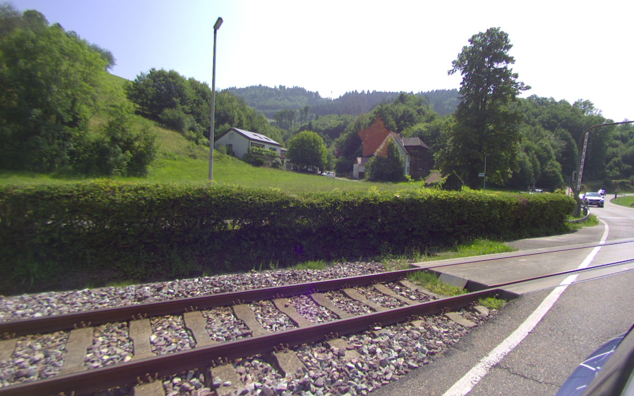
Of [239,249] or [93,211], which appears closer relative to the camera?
[93,211]

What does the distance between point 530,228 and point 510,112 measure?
53141 millimetres

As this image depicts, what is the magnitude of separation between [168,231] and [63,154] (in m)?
41.8

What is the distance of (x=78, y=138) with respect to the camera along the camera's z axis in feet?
138

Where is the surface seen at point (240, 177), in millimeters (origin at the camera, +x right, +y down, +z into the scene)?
(-13781, -3477, 61533)

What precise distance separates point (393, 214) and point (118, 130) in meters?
43.0

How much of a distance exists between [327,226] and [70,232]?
199 inches

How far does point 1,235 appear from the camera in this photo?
5.59m

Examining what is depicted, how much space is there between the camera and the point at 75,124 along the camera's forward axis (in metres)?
41.9

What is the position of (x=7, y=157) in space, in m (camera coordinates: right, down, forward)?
(-31.25, -3.93, 34.61)

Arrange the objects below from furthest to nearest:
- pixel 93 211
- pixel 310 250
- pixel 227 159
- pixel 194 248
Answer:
pixel 227 159 → pixel 310 250 → pixel 194 248 → pixel 93 211

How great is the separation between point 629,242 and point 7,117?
50358 mm

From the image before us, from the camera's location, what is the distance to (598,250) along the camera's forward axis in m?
9.22

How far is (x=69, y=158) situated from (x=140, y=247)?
136 ft

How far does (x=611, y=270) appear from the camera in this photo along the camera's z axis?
6.75m

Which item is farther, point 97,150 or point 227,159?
point 227,159

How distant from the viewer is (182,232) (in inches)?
282

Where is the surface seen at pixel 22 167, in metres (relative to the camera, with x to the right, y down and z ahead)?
(-30.30, -3.05, 35.30)

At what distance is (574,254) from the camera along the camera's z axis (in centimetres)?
852

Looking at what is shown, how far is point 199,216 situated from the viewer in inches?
276

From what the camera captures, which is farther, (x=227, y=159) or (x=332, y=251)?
(x=227, y=159)

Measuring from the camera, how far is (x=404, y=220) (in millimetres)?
9478

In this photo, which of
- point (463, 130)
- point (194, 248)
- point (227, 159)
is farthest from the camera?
point (227, 159)
